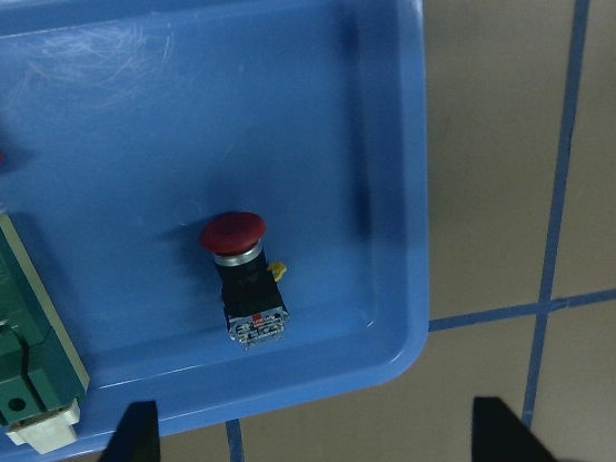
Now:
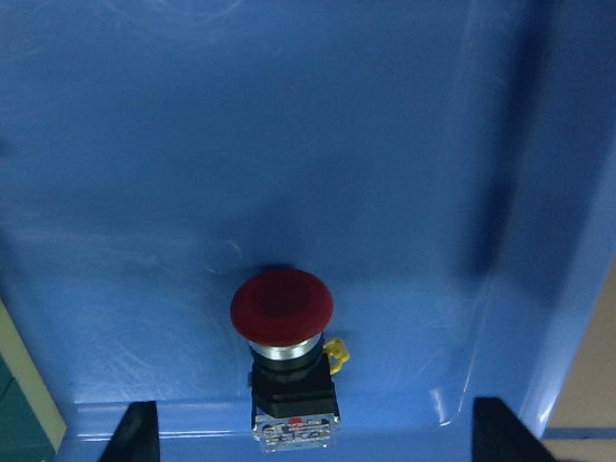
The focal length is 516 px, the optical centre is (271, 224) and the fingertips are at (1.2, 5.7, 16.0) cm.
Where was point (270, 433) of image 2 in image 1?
[242, 332]
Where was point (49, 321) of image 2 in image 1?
[71, 283]
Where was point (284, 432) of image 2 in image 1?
[251, 329]
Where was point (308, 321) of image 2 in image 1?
[251, 233]
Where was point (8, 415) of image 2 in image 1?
[52, 350]
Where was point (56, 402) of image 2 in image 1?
[79, 355]
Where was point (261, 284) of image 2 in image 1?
[217, 222]
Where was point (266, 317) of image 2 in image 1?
[223, 235]
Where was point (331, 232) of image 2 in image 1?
[257, 182]
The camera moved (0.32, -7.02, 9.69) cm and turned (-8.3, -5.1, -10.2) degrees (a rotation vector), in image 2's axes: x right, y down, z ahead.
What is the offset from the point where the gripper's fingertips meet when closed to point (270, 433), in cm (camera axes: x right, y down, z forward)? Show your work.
In image 1: (242, 332)
Lens distortion: small
With the camera's turn undone = (242, 332) rotated by (8.3, 5.1, 10.2) degrees = (276, 253)
Parallax in y = 253 - 433 = -180 px
Pixels from centre = 253 - 224 = 29 px
Depth = (focal length * move down - pixels from centre * move ahead) / parallax = (516 * (-7.02) - 29 * 9.69) / (-180) = (-3622.32 - 281.01) / (-180) = -3903.33 / (-180) = 21.7 cm
Right of the camera = (x - centre x) * depth / focal length = (270 - 271) * 21.7 / 516 = 0.0 cm
Down from the camera = (y - centre y) * depth / focal length = (433 - 224) * 21.7 / 516 = 8.8 cm
From the fingertips = (right, down, depth) - fingertips = (0.0, 8.8, 21.7) - (1.2, 5.7, 16.0) = (-1.2, 3.1, 5.7) cm
Would closing now pinch that exact spot? no
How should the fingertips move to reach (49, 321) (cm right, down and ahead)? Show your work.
In image 1: (71, 283)
Lens distortion: small
With the camera's turn undone = (71, 283) rotated by (8.3, 5.1, 10.2) degrees = (122, 177)
Parallax in y = 177 - 321 = -144 px
Pixels from centre = 177 - 224 = -47 px
Depth = (focal length * move down - pixels from centre * move ahead) / parallax = (516 * (-7.02) - (-47) * 9.69) / (-144) = (-3622.32 - (-455.43)) / (-144) = -3166.89 / (-144) = 22.0 cm
Right of the camera = (x - centre x) * depth / focal length = (49 - 271) * 22.0 / 516 = -9.5 cm
Down from the camera = (y - centre y) * depth / focal length = (321 - 224) * 22.0 / 516 = 4.1 cm
From the fingertips = (right, down, depth) - fingertips = (-9.5, 4.1, 22.0) - (1.2, 5.7, 16.0) = (-10.7, -1.6, 6.0) cm
Would closing now pinch that exact spot? no
